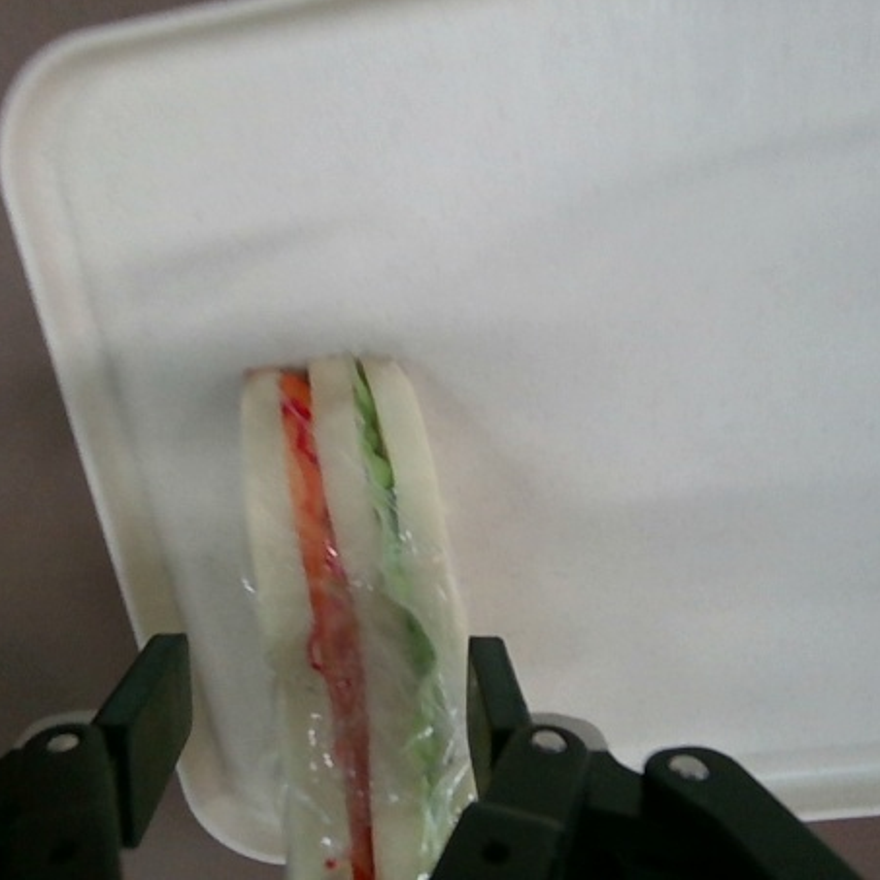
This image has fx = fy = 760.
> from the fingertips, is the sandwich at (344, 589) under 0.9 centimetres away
No
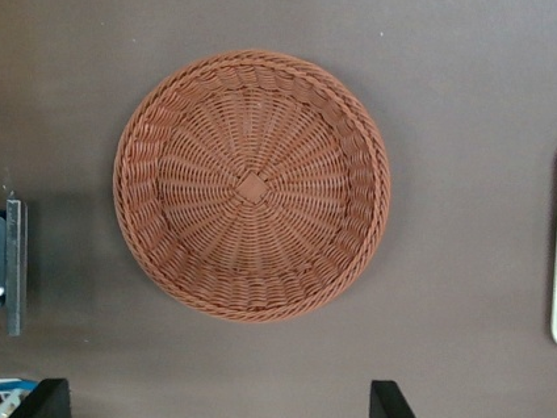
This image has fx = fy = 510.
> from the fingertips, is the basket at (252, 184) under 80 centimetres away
Yes
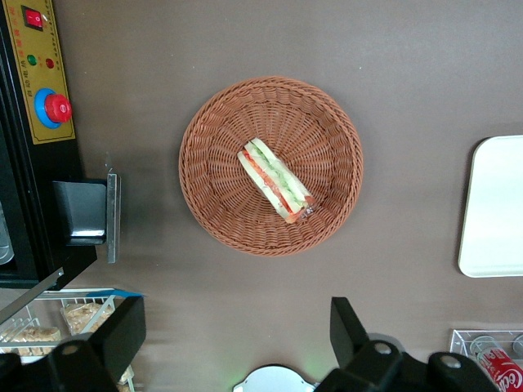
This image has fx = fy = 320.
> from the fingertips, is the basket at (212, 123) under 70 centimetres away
Yes
